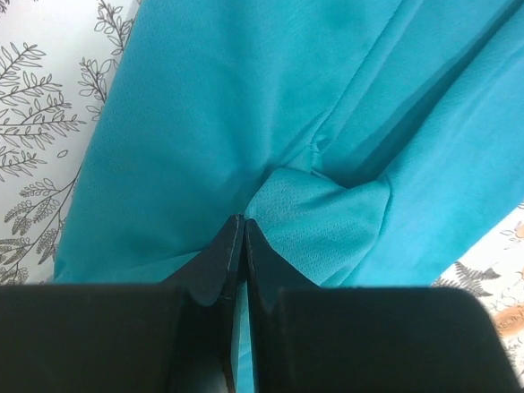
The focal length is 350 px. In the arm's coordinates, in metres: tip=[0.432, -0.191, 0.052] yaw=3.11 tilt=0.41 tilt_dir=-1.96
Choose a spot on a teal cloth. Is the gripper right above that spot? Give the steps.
Teal cloth: pixel (324, 224)
Where the gripper would land: (234, 189)
Offset right in the picture ≈ 0.039 m
Offset up in the picture ≈ -0.008 m
Picture right, in the arm's axes = (cos(yaw), sin(yaw)) = (cos(3.11), sin(3.11)) = (-1.000, 0.032)
Picture up, in the arm's axes = (-sin(yaw), cos(yaw)) = (-0.032, -1.000)
Move = offset right * picture right + offset up * picture up = 0.039 * (-1.000, 0.032) + (-0.008) * (-0.032, -1.000) = (-0.039, 0.009) m
Goal = tip + move = (0.432, -0.191) + (-0.039, 0.009) = (0.393, -0.182) m
Distance to move = sqrt((-0.039)^2 + 0.009^2) = 0.040 m
Lined up (within 0.02 m)? 0.040 >= 0.02, so no
